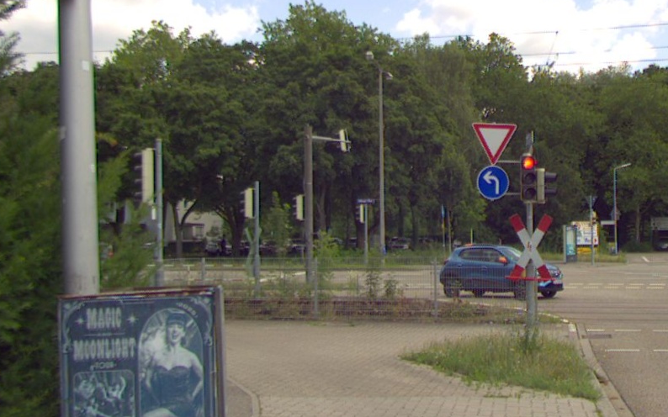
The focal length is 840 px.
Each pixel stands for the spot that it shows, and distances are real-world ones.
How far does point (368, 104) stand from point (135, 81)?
21.8m

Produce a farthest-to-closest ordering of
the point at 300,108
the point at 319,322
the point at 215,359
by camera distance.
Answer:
the point at 300,108 > the point at 319,322 > the point at 215,359

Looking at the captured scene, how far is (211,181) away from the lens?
6759 centimetres

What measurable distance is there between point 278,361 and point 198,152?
44.3 meters

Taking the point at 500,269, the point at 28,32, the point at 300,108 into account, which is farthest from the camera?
the point at 300,108

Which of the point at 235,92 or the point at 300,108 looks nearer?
the point at 300,108

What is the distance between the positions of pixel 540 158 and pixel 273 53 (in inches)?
915

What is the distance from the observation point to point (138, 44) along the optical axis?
80.5 m

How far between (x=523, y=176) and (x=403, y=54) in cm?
1669

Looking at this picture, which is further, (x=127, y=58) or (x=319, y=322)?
(x=127, y=58)

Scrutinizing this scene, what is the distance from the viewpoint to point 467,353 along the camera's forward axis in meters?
9.85

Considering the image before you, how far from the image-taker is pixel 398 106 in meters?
56.7

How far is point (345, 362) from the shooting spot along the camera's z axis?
10.5 m

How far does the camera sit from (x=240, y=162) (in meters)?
62.9

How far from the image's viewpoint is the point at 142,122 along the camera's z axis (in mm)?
53870

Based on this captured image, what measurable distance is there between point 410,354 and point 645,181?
69915mm

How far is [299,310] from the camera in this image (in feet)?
59.6

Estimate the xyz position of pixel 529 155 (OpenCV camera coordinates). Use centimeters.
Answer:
(1665, -429, 6959)

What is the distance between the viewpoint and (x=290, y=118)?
53257mm

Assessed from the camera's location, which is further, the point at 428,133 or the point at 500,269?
the point at 428,133

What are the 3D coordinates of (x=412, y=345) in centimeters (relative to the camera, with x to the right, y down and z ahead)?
(123, 203, 1279)

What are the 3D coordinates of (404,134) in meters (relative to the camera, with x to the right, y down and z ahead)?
(4.82, -4.80, 56.56)

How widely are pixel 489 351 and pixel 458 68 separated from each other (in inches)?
2413
